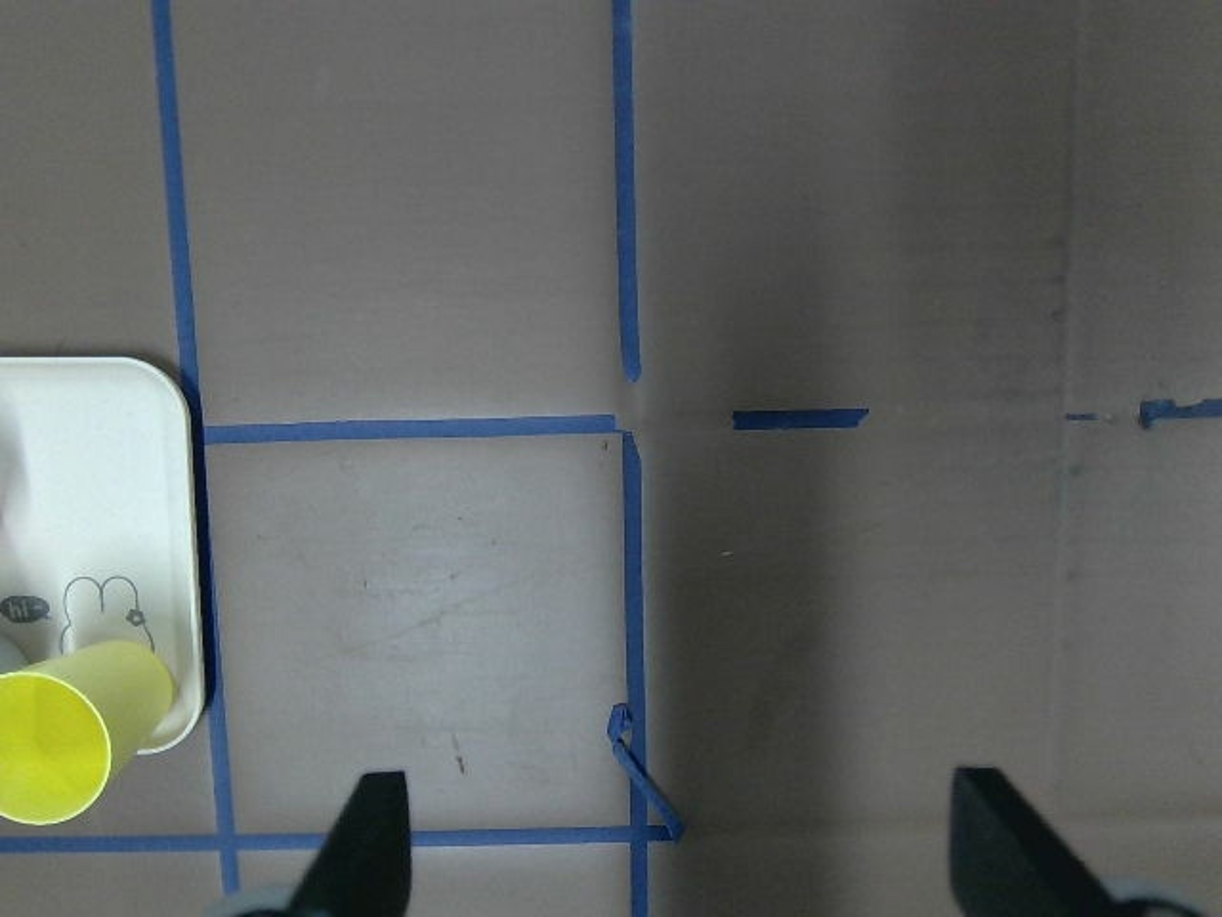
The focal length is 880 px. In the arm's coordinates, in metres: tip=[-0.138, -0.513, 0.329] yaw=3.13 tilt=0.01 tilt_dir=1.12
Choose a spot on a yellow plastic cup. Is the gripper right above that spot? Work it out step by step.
Yellow plastic cup: at (69, 749)
Where the gripper would land: (641, 495)
Gap right in the image ≈ -0.308 m
Gap up in the image ≈ -0.128 m
Image right, in the arm's axes = (cos(yaw), sin(yaw)) = (cos(3.13), sin(3.13)) = (-1.000, 0.012)
Image up, in the arm's axes = (-sin(yaw), cos(yaw)) = (-0.012, -1.000)
Move = gap right × image right + gap up × image up = -0.308 × (-1.000, 0.012) + (-0.128) × (-0.012, -1.000) = (0.310, 0.124) m
Goal = tip + move = (-0.138, -0.513) + (0.310, 0.124) = (0.172, -0.389) m
Length of the move = √(0.310² + 0.124²) = 0.334 m
Lined up (within 0.02 m)? 0.334 ≥ 0.02, so no
